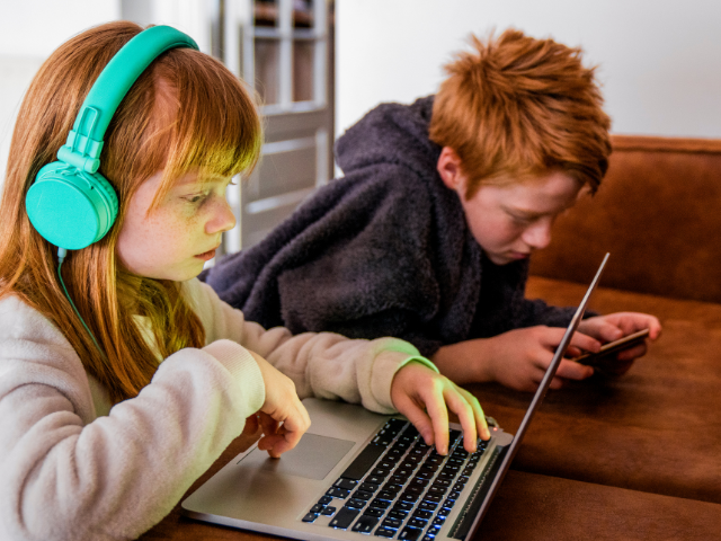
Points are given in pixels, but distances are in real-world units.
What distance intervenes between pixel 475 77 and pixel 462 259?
0.96 ft

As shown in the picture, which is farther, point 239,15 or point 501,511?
point 239,15

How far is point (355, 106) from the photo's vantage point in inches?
82.7

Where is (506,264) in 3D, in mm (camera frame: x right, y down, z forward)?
(259, -11, 1259)

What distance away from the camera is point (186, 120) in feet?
2.06

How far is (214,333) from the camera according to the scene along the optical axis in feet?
3.00

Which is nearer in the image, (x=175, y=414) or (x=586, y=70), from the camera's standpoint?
(x=175, y=414)

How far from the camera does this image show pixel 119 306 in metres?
0.68

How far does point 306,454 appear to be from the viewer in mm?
668

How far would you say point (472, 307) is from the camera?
3.75ft

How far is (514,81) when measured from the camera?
3.57 ft

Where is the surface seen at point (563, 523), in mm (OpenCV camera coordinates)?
(172, 213, 598)

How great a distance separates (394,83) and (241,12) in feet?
3.74

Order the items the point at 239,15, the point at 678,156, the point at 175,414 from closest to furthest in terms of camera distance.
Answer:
the point at 175,414
the point at 678,156
the point at 239,15

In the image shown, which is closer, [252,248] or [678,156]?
[252,248]

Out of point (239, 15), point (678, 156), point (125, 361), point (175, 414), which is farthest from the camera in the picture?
point (239, 15)

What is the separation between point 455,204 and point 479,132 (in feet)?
0.38

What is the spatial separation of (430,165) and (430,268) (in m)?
0.19

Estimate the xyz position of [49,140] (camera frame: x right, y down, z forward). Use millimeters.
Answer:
(-269, -112, 616)

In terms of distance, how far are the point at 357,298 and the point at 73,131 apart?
1.59 ft

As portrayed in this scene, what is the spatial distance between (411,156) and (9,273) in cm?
67

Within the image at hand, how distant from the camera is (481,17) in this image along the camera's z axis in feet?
6.22

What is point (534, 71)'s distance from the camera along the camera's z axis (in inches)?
42.7
